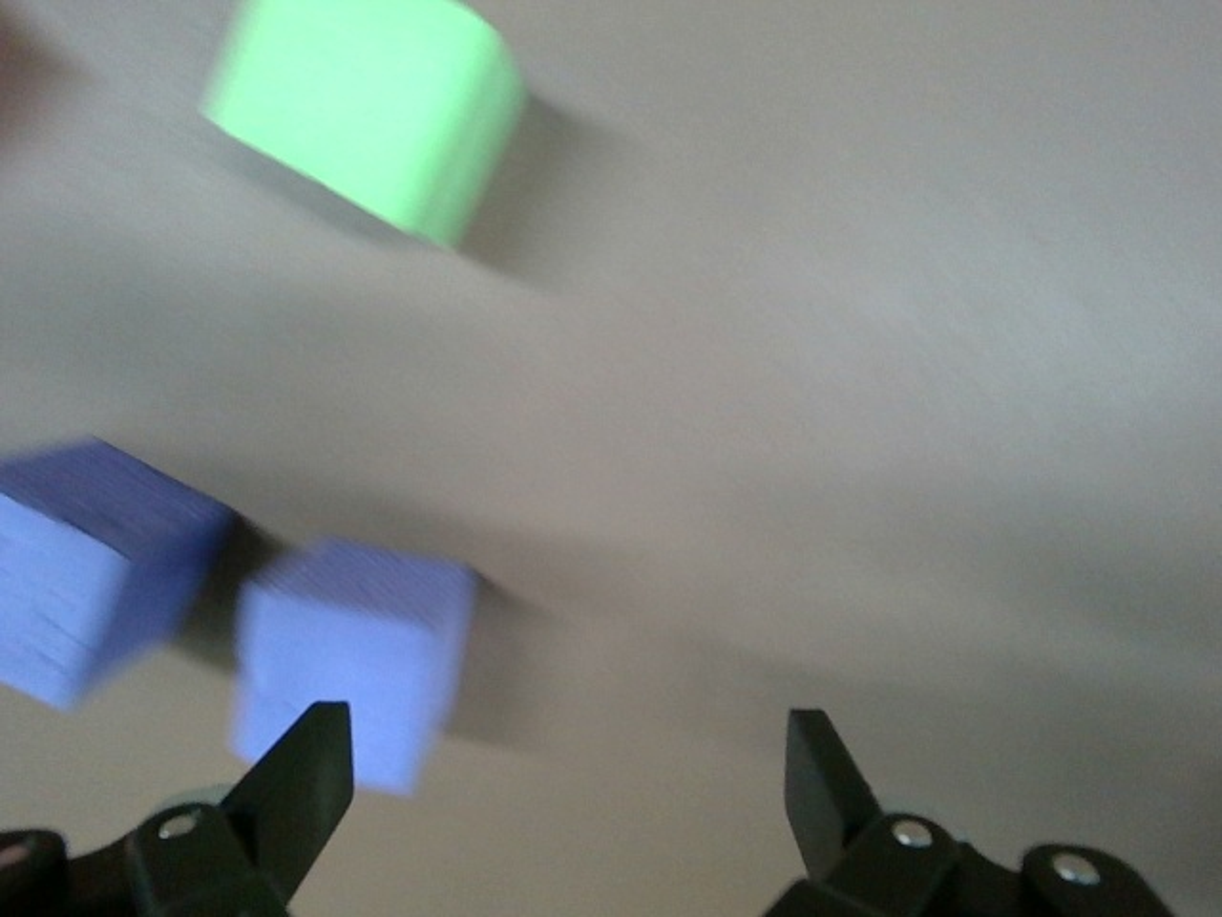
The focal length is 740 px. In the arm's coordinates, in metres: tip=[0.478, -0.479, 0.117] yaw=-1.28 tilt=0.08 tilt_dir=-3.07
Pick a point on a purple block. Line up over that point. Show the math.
Purple block: at (107, 543)
Going straight down, the gripper lands at: (595, 575)
Gap right in the image: about -0.149 m
Gap up in the image: about 0.031 m
Image right, in the arm's axes = (cos(yaw), sin(yaw)) = (cos(-1.28), sin(-1.28)) = (0.287, -0.958)
Image up, in the arm's axes = (-sin(yaw), cos(yaw)) = (0.958, 0.287)
Move = gap right * image right + gap up * image up = -0.149 * (0.287, -0.958) + 0.031 * (0.958, 0.287) = (-0.013, 0.152) m
Target = tip + move = (0.478, -0.479) + (-0.013, 0.152) = (0.465, -0.327) m
Length of the move = sqrt((-0.013)^2 + 0.152^2) = 0.153 m
Lined up already (within 0.02 m)? 0.153 >= 0.02, so no
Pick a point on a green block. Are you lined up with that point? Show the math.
Green block: at (388, 100)
Going straight down, the gripper lands at: (595, 575)
Gap right in the image: about -0.049 m
Gap up in the image: about 0.154 m
Image right, in the arm's axes = (cos(yaw), sin(yaw)) = (cos(-1.28), sin(-1.28)) = (0.287, -0.958)
Image up, in the arm's axes = (-sin(yaw), cos(yaw)) = (0.958, 0.287)
Move = gap right * image right + gap up * image up = -0.049 * (0.287, -0.958) + 0.154 * (0.958, 0.287) = (0.133, 0.091) m
Target = tip + move = (0.478, -0.479) + (0.133, 0.091) = (0.611, -0.388) m
Length of the move = sqrt(0.133^2 + 0.091^2) = 0.161 m
Lined up (within 0.02 m)? 0.161 >= 0.02, so no
